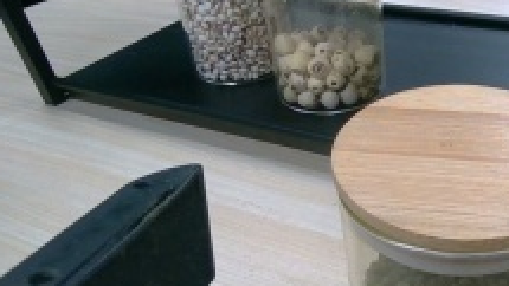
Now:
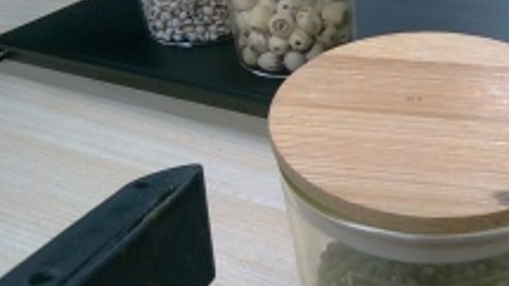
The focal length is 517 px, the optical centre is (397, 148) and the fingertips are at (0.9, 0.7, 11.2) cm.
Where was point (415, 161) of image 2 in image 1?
[445, 191]
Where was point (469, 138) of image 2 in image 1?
[491, 176]
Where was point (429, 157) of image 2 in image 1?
[460, 192]
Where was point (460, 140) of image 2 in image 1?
[484, 178]
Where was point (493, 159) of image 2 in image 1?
out of view
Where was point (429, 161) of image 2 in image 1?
[460, 196]
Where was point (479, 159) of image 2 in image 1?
[499, 194]
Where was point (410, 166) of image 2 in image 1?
[442, 195]
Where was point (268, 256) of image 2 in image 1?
[315, 274]
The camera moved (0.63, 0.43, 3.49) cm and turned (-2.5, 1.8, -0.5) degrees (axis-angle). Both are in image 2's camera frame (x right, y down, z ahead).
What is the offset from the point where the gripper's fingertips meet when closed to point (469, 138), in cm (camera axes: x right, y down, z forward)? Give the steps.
Same point in image 1: (491, 176)
Lens distortion: small
With the camera's turn undone = (491, 176) rotated by (2.5, -1.8, 0.5) degrees = (474, 154)
Shift in y = 154 - 138 = 16 px
Pixels from centre = 154 - 148 = 6 px
Depth = (focal length * move down - pixels from centre * move ahead) / shift = (517 * 0.43 - 6 * 3.49) / 16 = (222.31 - 20.94) / 16 = 201.37 / 16 = 12.6 cm
Right of the camera = (x - centre x) * depth / focal length = (469 - 397) * 12.6 / 517 = 1.8 cm
Down from the camera = (y - centre y) * depth / focal length = (138 - 148) * 12.6 / 517 = -0.2 cm
Offset = (right, down, depth) - fingertips = (1.8, -0.2, 12.6) - (0.9, 0.7, 11.2) = (0.9, -0.9, 1.4) cm
Between the fingers? no
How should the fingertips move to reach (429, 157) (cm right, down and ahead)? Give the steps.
Same point in image 1: (460, 192)
Lens distortion: small
With the camera's turn undone = (460, 192) rotated by (2.5, -1.8, 0.5) degrees = (443, 170)
Shift in x = 443 - 429 = 14 px
Pixels from centre = 443 - 397 = 46 px
Depth = (focal length * move right - pixels from centre * move ahead) / shift = (517 * 0.63 - 46 * 3.49) / 14 = (325.71 - 160.54) / 14 = 165.17 / 14 = 11.8 cm
Right of the camera = (x - centre x) * depth / focal length = (429 - 397) * 11.8 / 517 = 0.7 cm
Down from the camera = (y - centre y) * depth / focal length = (157 - 148) * 11.8 / 517 = 0.2 cm
Offset = (right, down, depth) - fingertips = (0.7, 0.2, 11.8) - (0.9, 0.7, 11.2) = (-0.2, -0.5, 0.6) cm
Between the fingers? maybe
